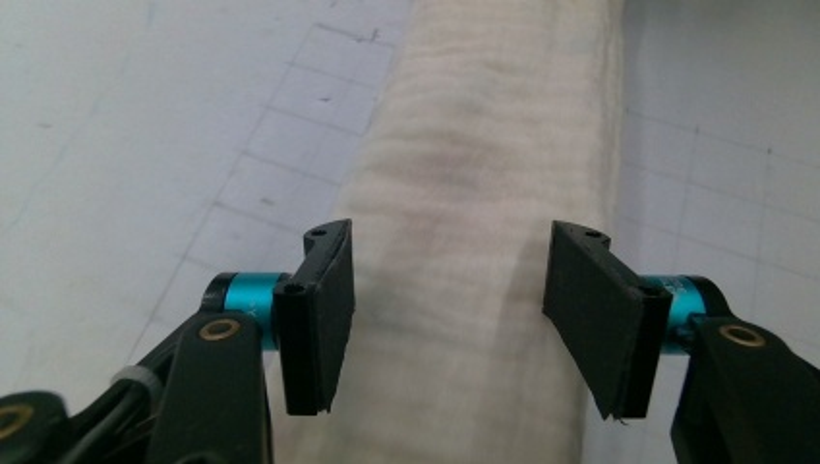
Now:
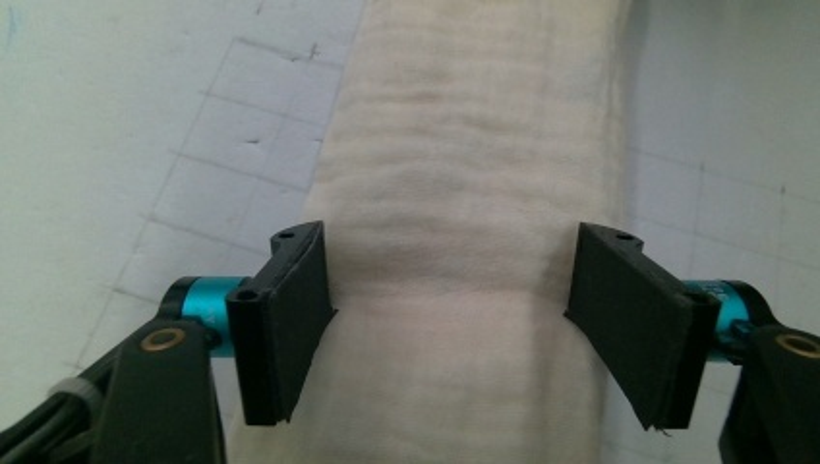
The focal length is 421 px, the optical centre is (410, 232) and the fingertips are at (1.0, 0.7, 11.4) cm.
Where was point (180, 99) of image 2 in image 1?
[270, 68]
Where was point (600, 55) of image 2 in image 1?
[596, 24]
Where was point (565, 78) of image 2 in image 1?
[569, 41]
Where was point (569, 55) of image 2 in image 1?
[571, 23]
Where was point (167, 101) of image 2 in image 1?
[259, 69]
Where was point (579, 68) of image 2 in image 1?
[579, 33]
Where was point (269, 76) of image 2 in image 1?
[339, 52]
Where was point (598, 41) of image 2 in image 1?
[595, 14]
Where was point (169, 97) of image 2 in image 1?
[261, 66]
